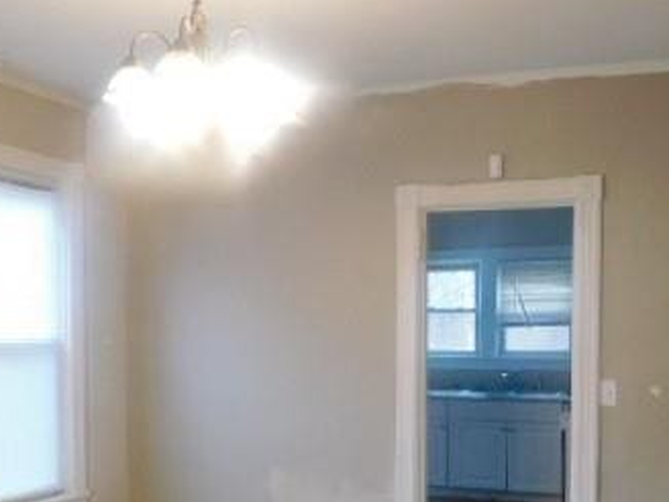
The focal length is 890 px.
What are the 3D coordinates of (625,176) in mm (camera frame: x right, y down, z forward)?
(1273, -318, 4036)

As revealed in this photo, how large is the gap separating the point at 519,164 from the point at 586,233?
1.47 feet

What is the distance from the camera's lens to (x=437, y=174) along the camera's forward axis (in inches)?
171

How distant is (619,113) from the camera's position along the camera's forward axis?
4.07 metres

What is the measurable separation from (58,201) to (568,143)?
2487 millimetres

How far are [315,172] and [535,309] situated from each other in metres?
3.49

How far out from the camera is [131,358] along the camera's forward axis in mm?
4908

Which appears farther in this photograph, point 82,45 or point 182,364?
point 182,364

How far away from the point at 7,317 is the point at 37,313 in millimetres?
207

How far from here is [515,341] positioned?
7.51 m

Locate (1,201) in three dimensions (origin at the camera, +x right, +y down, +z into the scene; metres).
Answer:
(-1.56, -0.23, 4.16)

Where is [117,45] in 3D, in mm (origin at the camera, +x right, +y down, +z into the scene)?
(-909, -848, 3790)

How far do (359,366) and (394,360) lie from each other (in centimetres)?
19

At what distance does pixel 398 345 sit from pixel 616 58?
1.60 metres

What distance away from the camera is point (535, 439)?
667cm

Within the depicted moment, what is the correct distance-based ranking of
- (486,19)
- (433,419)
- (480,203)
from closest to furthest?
(486,19) < (480,203) < (433,419)

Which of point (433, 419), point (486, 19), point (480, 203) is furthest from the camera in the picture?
point (433, 419)

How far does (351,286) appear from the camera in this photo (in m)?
4.47

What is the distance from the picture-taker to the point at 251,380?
182 inches

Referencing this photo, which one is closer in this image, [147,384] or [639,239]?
[639,239]

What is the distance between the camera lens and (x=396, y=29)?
3.59 m

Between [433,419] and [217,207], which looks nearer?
[217,207]

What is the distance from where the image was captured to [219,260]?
15.5 ft
